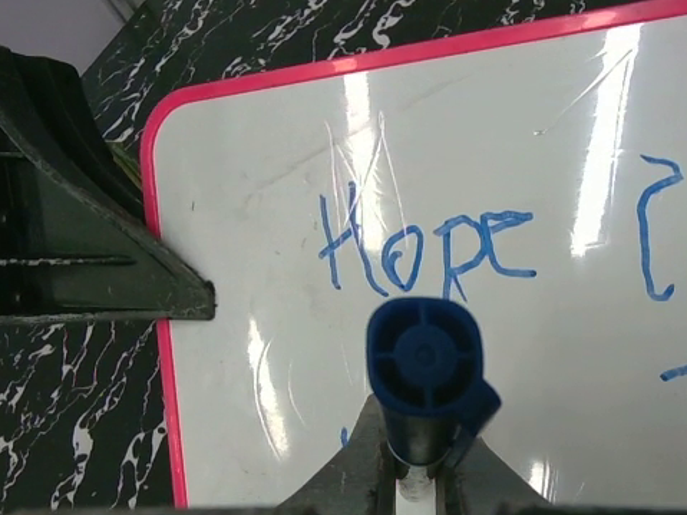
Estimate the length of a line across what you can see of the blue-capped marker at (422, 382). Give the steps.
Actual size: about 1.2 cm
Edges: (377, 397), (483, 364)
Size in pixels = sqrt((483 - 377)^2 + (397 - 364)^2) = 111 px
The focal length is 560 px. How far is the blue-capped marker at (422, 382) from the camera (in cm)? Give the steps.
Depth = focal length * actual size / size in pixels = 560 * 1.2 / 111 = 6.1 cm
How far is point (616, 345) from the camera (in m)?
0.187
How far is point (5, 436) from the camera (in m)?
0.403
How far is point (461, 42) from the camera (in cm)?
18.9
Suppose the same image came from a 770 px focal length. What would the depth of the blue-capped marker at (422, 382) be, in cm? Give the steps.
Depth = focal length * actual size / size in pixels = 770 * 1.2 / 111 = 8.3 cm
